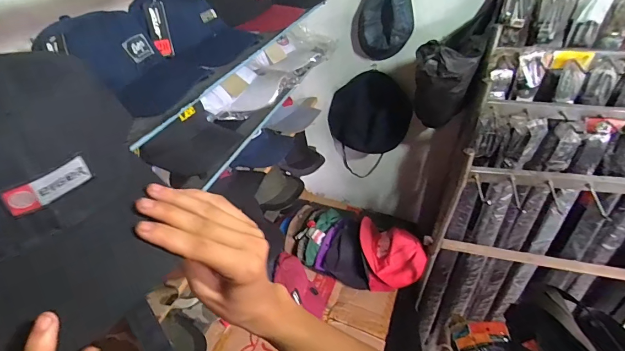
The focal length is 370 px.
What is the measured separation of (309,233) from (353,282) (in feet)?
0.673

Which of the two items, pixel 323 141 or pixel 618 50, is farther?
pixel 323 141

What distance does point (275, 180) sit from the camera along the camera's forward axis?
1184 millimetres

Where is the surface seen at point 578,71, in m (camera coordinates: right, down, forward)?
(0.585, -0.230, 0.838)

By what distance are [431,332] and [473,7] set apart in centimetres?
112.0

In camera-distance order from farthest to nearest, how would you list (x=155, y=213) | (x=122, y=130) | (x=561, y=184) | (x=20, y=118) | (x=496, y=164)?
(x=496, y=164) → (x=561, y=184) → (x=122, y=130) → (x=155, y=213) → (x=20, y=118)

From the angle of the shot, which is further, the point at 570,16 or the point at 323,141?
the point at 323,141

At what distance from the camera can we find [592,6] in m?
0.867

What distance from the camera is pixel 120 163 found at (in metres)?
0.302

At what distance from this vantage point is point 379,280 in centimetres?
114.0

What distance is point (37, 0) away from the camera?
0.600 m

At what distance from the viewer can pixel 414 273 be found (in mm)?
1099

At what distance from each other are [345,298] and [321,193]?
48.1 centimetres

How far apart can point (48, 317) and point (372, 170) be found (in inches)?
48.31

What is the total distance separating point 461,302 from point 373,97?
27.97 inches

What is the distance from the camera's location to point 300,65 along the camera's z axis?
3.105ft

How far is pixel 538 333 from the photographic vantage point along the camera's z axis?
2.880ft

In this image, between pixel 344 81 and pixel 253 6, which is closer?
pixel 253 6

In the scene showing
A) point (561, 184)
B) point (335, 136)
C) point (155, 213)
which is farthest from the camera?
point (335, 136)

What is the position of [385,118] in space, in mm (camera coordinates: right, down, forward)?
(228, -181, 1166)

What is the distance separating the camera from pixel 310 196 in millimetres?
1517

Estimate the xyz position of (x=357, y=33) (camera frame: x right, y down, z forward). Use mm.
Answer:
(132, -424, 1091)

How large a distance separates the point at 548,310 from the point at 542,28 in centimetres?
67.1
